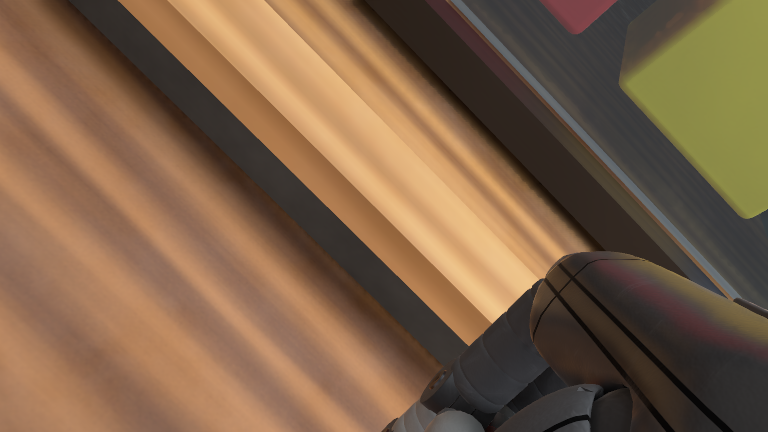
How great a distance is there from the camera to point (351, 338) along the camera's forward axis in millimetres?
300

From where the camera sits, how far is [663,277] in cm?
9.2

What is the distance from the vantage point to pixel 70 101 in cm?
27.2

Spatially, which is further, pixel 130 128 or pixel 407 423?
pixel 130 128

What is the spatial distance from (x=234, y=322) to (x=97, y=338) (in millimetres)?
59

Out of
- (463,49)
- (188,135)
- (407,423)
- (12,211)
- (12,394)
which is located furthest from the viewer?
(463,49)

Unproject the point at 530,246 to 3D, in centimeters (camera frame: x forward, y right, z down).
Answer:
(36.7, 9.4, 2.0)

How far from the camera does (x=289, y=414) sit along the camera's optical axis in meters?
0.254

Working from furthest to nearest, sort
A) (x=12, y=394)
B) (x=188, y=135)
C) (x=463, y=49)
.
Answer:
1. (x=463, y=49)
2. (x=188, y=135)
3. (x=12, y=394)

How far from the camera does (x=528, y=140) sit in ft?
1.294

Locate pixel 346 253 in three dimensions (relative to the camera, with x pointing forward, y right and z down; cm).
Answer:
(46.0, -3.0, 3.0)

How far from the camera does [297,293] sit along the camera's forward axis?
294mm

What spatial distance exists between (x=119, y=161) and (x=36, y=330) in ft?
0.300

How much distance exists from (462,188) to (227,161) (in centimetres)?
14.0

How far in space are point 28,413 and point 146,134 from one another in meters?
0.144

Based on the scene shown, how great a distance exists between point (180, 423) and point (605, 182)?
12.21 inches

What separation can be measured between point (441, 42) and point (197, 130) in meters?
0.172

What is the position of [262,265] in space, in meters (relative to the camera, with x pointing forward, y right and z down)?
(0.290, -0.061, 0.025)

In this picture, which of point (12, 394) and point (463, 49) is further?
point (463, 49)

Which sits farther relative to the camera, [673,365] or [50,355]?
[50,355]

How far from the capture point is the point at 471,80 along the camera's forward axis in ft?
1.278

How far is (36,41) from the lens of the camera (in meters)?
0.279

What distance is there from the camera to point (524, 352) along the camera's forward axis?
11.7 cm
